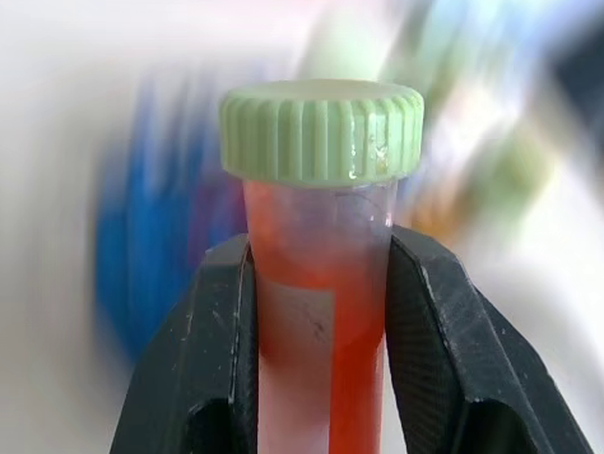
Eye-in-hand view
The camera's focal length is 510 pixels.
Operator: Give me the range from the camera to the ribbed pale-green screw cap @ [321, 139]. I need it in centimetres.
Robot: Approx. 7.1 cm
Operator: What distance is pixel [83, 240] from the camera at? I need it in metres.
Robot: Approx. 0.222 m
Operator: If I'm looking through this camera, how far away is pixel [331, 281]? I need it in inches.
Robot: Approx. 3.2 in
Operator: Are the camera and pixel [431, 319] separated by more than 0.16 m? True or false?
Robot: False
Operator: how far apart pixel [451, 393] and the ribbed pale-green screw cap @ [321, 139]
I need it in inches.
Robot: Approx. 1.4 in
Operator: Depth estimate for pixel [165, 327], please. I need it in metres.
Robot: Approx. 0.069 m
